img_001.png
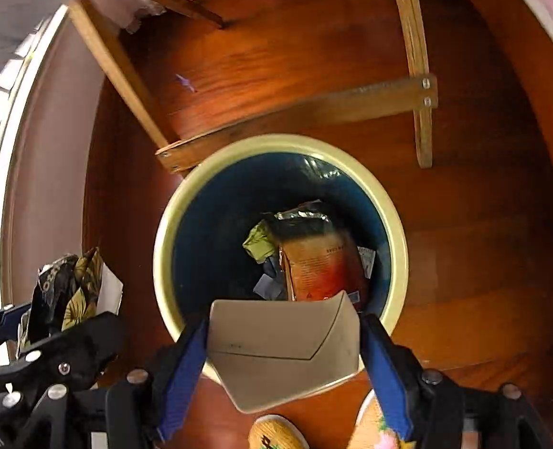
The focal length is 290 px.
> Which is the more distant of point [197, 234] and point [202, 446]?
Point [202, 446]
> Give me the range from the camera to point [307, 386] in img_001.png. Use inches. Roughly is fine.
4 inches
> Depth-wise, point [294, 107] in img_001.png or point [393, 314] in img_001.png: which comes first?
Point [393, 314] in img_001.png
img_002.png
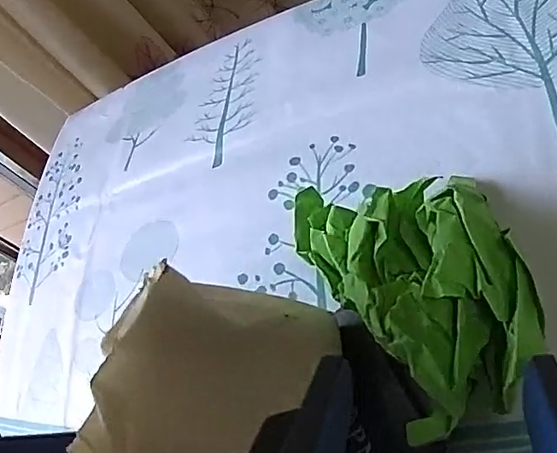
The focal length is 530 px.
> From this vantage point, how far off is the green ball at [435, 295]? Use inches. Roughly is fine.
5 inches
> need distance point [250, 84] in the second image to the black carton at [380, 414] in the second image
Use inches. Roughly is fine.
8 inches
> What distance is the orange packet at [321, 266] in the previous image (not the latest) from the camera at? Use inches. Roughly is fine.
14 inches
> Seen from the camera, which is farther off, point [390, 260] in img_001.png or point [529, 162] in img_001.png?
Point [529, 162] in img_001.png
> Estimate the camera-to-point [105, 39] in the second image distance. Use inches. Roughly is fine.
19 inches
